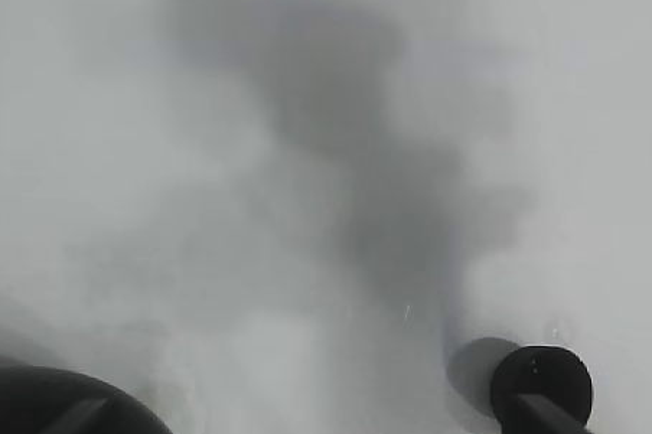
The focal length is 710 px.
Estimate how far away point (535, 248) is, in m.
0.395
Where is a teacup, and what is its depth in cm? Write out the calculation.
Pixel: (541, 382)
Endpoints: (489, 386), (591, 385)
Size in pixels = √((591 - 489)² + (386 - 385)²) = 102 px
Actual size ≈ 5.5 cm
Depth = focal length × actual size / size in pixels = 710 × 5.5 / 102 = 38.3 cm
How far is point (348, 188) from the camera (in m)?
0.353
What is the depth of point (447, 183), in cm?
37.4
